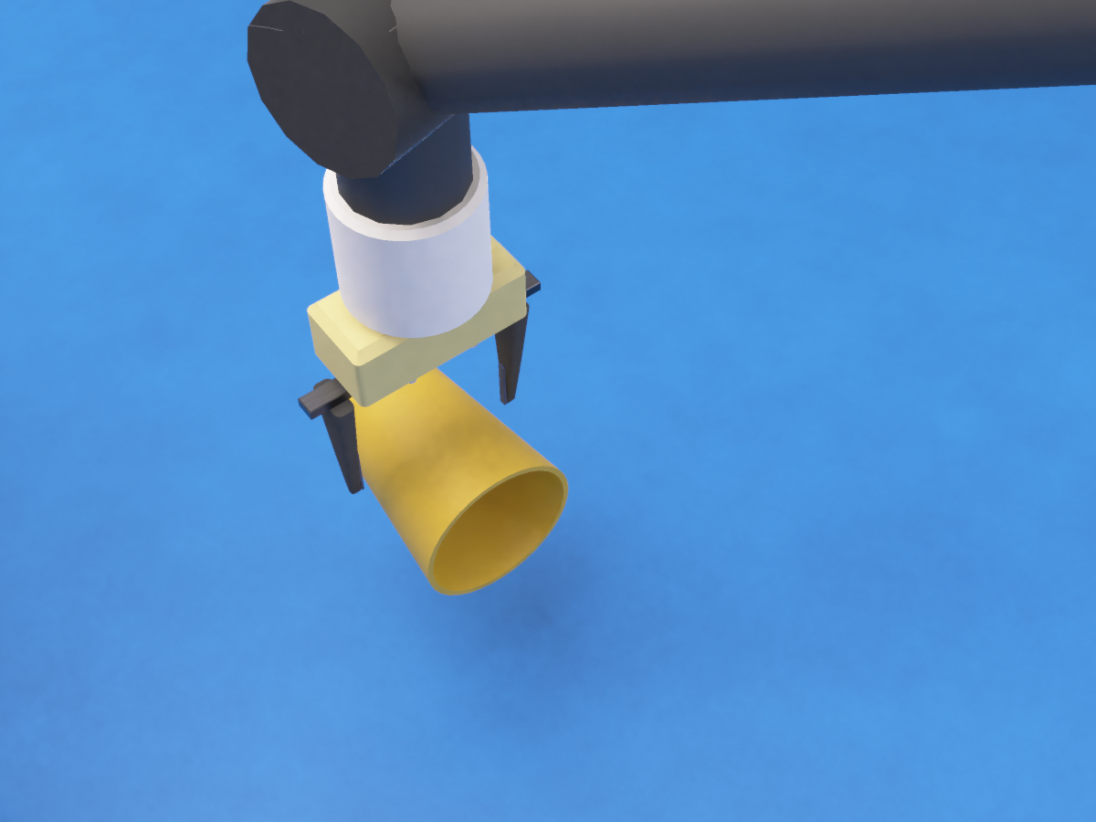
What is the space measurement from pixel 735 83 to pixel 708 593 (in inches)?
18.47

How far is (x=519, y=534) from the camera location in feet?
2.791

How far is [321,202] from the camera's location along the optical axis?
1.195 meters

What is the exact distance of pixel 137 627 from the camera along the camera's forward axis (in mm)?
933

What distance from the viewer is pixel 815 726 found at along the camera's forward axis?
34.17 inches

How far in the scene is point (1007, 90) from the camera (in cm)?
125.4

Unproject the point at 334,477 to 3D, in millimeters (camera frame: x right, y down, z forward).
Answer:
(-128, 40, 1007)

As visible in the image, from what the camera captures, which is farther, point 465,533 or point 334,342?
point 465,533

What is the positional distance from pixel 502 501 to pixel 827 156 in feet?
1.560

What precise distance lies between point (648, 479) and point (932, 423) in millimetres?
179

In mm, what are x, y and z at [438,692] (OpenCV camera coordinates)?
(-58, 151, 893)

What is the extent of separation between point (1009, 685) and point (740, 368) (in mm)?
275

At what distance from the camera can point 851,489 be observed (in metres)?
0.982

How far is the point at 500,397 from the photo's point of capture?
2.765ft

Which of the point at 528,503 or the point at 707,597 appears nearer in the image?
the point at 528,503

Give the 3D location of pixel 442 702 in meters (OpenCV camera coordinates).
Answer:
(-0.056, 0.155, 0.888)

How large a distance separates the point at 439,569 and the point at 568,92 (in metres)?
0.337

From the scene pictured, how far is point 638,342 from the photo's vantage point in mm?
1078

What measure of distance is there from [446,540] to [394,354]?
0.513 feet

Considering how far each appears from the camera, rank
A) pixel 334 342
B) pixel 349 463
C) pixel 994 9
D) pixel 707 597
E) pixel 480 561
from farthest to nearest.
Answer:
pixel 707 597
pixel 480 561
pixel 349 463
pixel 334 342
pixel 994 9

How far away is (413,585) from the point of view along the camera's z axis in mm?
945

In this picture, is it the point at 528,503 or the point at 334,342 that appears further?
the point at 528,503

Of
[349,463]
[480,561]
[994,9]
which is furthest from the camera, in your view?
[480,561]
